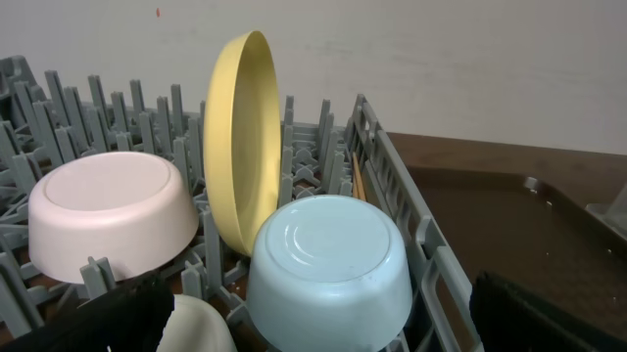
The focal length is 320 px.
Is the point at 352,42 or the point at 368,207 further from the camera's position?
the point at 352,42

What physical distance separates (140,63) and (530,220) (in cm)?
64.9

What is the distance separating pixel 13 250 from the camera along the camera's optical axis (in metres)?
0.28

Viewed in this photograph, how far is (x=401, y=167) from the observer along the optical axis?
0.944 ft

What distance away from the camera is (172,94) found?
44.6 cm

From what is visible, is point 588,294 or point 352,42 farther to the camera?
point 352,42

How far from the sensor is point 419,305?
8.79 inches

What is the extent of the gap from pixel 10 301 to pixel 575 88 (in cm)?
83.5

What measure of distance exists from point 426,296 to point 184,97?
525 mm

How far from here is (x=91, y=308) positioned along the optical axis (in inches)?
2.68

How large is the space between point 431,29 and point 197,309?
0.56 meters

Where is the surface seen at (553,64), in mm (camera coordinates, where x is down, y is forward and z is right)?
(-207, 579, 435)

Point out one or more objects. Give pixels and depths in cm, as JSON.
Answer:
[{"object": "blue bowl", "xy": [328, 264], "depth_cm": 18.6}]

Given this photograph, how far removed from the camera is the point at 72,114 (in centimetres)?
41.9

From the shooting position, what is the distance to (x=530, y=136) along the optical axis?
65.4 cm

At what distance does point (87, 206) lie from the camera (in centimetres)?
21.5

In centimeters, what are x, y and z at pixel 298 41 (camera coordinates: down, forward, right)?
(-22.9, 53.7, -3.0)

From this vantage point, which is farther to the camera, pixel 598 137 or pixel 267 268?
pixel 598 137
